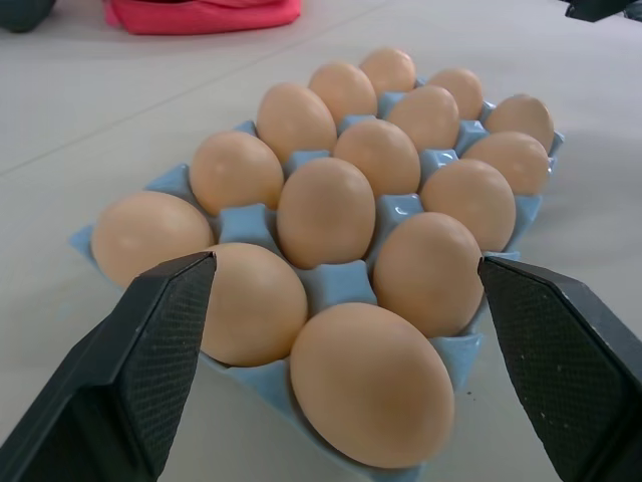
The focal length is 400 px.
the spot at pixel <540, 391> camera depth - 7.5cm
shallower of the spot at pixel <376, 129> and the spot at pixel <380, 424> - the spot at pixel <380, 424>
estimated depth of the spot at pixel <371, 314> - 11.4cm
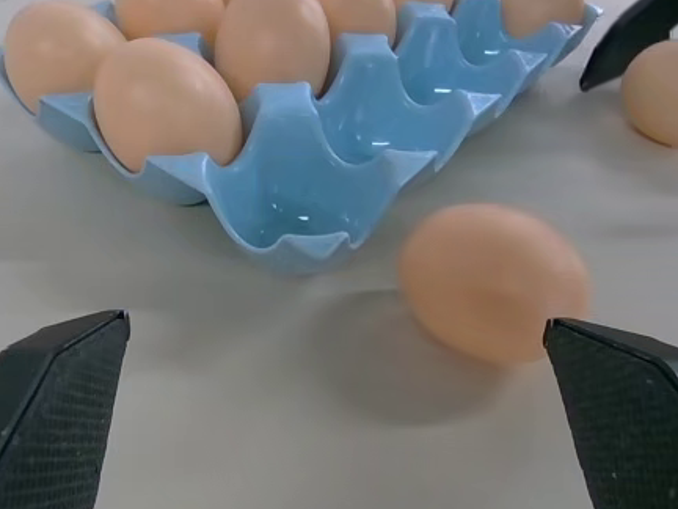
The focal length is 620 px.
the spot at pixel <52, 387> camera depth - 6.7cm
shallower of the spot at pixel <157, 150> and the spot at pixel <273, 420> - the spot at pixel <273, 420>
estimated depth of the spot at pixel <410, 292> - 16.0cm
